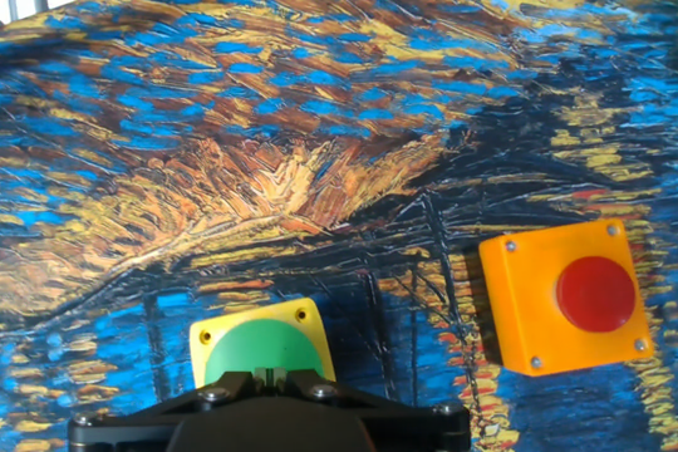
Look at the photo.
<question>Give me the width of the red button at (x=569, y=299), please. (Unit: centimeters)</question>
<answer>Best guess: 4.0 centimeters.</answer>
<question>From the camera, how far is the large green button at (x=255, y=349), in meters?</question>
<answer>About 0.278 meters from the camera.</answer>
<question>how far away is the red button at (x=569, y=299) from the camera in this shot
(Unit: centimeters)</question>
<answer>The depth is 29.0 centimeters.</answer>
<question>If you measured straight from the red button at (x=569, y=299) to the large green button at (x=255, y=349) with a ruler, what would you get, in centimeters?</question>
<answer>Estimated: 16.1 centimeters.</answer>
